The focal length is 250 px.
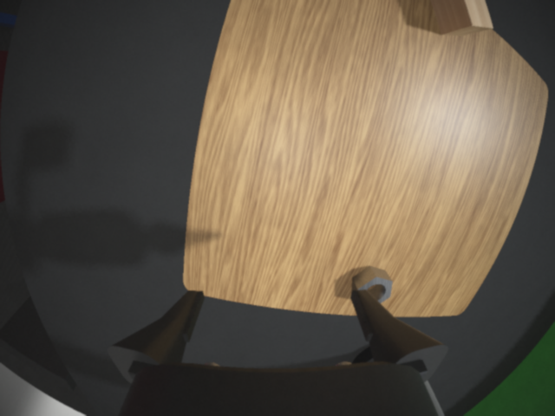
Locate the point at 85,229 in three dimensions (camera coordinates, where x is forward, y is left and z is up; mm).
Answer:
(181, 173, -19)

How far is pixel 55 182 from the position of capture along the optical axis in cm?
16.3

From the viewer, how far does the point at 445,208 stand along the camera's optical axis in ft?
0.62

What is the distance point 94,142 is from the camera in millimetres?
155

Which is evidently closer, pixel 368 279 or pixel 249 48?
pixel 249 48

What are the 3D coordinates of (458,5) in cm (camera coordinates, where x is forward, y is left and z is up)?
(10.1, -12.4, 13.9)

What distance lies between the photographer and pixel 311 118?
0.16 metres

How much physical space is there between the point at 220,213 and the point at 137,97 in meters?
0.10

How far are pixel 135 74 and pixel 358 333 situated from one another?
0.31 metres

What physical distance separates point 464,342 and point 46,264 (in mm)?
578

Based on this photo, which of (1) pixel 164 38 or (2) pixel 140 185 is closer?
(1) pixel 164 38

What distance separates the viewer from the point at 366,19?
13.3 centimetres

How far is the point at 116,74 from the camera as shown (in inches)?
5.45

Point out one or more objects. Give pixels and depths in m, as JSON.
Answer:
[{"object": "block", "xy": [461, 16], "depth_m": 0.104}, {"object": "nut", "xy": [372, 278], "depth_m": 0.191}]

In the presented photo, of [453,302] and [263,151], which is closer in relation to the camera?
[263,151]

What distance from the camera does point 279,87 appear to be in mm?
151

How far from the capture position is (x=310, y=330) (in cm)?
23.3

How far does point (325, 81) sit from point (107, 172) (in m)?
0.17
